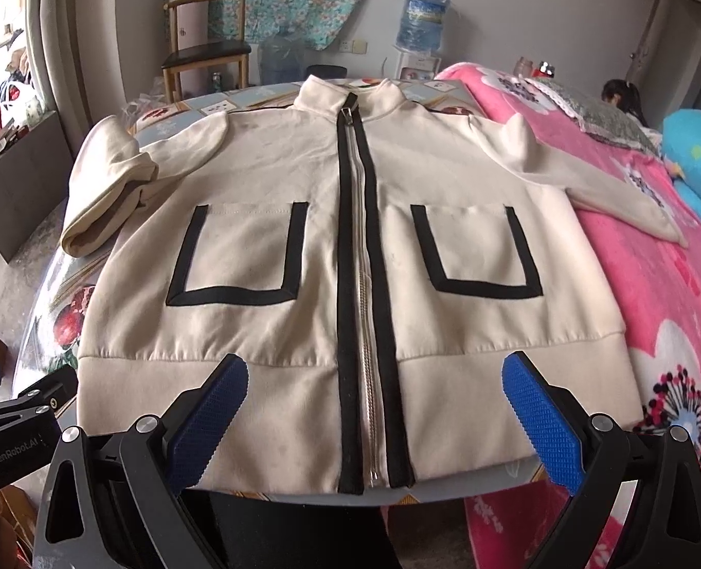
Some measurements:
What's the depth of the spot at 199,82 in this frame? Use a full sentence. The spot at 199,82 has a depth from the camera of 1.40 metres.
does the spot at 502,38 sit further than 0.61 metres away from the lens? Yes.
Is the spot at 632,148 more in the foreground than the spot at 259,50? Yes.
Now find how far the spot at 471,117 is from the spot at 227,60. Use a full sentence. The 3D distance between the spot at 227,60 and the spot at 471,117 comes to 1.10 metres.
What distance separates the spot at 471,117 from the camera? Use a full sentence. The spot at 471,117 appears at a camera distance of 0.43 metres.
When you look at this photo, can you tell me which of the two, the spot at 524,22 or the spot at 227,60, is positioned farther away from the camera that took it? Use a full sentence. Out of the spot at 524,22 and the spot at 227,60, the one further from the camera is the spot at 524,22.
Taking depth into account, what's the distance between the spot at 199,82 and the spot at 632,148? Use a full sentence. Between the spot at 199,82 and the spot at 632,148, the distance is 2.07 metres.
